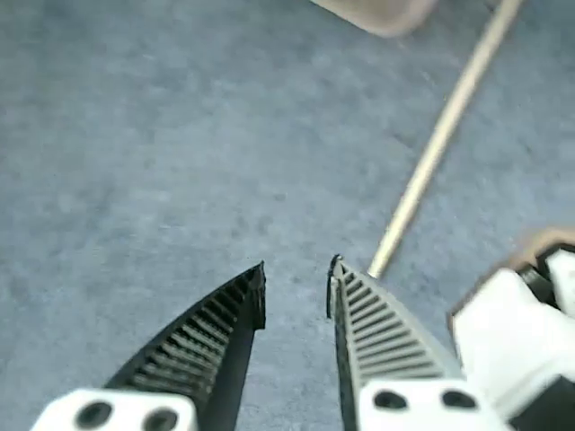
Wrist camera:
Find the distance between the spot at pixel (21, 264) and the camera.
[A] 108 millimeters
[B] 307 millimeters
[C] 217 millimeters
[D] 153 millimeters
B
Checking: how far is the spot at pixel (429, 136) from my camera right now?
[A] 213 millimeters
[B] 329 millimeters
A
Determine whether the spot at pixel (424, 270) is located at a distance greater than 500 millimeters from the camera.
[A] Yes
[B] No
B
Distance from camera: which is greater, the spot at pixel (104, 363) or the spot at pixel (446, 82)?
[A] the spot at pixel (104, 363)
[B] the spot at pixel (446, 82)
A
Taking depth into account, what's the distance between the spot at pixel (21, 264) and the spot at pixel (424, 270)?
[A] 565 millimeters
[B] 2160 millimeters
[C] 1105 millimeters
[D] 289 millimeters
D
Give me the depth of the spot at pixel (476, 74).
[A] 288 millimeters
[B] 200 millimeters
B
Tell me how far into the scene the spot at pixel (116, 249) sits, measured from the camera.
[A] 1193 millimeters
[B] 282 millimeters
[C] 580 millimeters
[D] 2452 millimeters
B
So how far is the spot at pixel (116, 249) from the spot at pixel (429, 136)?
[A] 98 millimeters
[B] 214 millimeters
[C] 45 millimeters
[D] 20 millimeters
B
